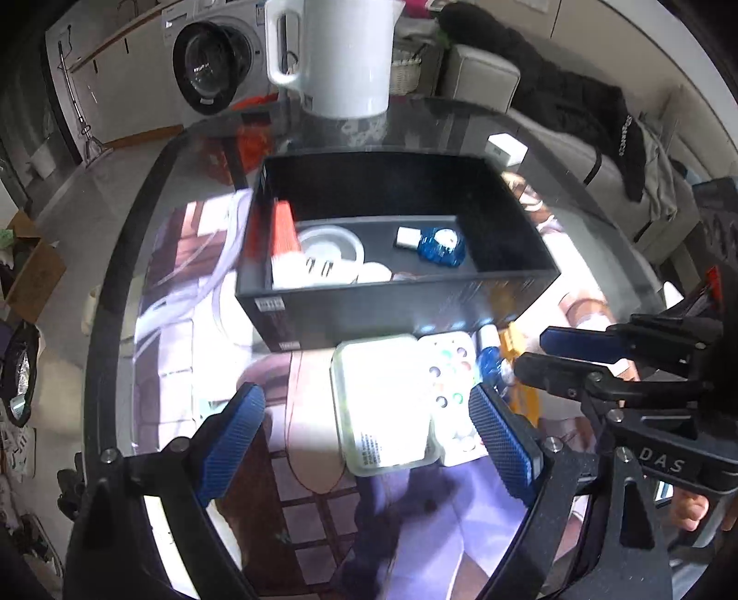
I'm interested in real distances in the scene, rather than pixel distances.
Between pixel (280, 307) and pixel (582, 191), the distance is 49.5 centimetres.
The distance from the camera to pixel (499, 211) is 18.5 centimetres.
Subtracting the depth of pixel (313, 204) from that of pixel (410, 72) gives 50.5 centimetres.
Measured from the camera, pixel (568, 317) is 21.0 centimetres away.
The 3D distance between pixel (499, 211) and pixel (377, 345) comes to 13.2 centimetres.
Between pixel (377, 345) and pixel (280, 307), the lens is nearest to pixel (280, 307).
